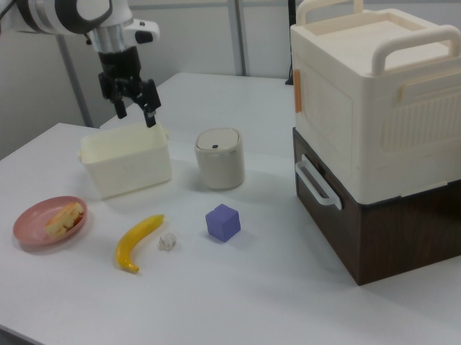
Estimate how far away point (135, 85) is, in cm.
87.3
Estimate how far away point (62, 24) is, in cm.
70.8
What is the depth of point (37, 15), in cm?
71.7
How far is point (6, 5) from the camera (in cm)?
72.6
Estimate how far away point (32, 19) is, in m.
0.728
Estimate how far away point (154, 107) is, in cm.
88.4
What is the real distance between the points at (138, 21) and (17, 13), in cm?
21.5
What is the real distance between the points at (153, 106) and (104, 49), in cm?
14.1
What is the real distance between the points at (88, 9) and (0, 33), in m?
0.154
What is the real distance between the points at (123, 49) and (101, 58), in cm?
4.7
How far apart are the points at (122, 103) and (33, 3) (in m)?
0.292
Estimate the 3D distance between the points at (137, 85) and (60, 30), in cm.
18.8
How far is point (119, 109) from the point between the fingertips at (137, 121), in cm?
4.9
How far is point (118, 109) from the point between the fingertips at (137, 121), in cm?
5.0
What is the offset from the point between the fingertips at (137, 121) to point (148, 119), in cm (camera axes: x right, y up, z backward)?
3.3, -0.2, 4.1
